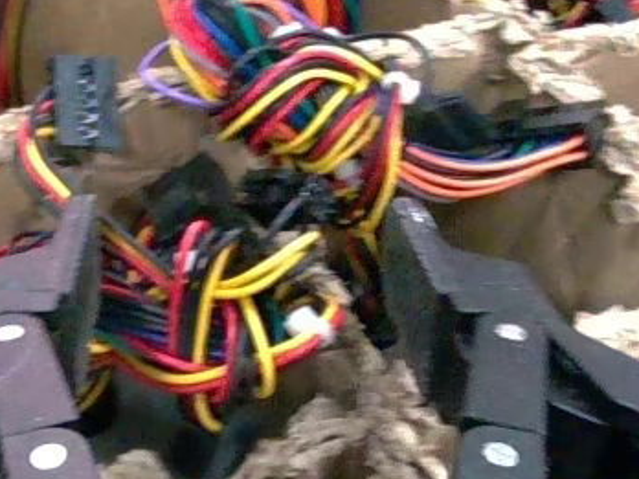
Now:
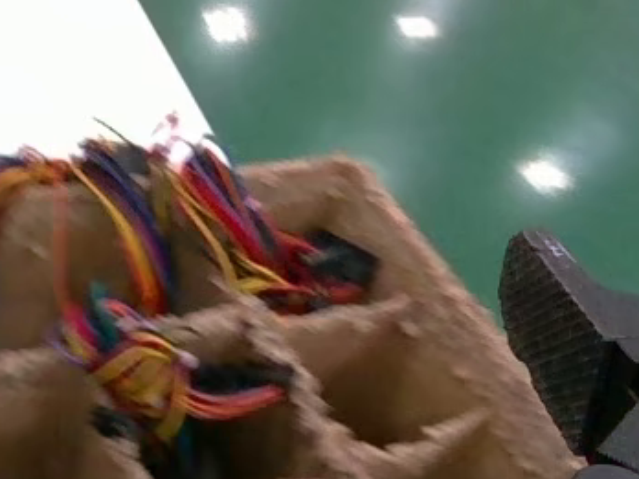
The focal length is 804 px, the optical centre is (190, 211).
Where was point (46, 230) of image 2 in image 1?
out of view
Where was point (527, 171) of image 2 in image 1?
out of view
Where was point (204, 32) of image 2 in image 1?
out of view
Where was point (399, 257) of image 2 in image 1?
out of view
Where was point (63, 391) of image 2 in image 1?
[177, 166]
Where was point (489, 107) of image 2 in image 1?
out of view
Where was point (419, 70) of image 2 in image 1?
out of view
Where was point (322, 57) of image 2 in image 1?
out of view
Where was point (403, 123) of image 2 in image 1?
out of view
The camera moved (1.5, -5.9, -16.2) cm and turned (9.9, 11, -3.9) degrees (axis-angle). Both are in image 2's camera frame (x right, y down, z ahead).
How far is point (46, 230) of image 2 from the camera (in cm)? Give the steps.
In image 1: out of view, so can't triangulate
Estimated depth ~ 40.2 cm
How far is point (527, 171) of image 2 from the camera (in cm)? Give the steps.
In image 1: out of view, so can't triangulate
Estimated depth ~ 211.1 cm
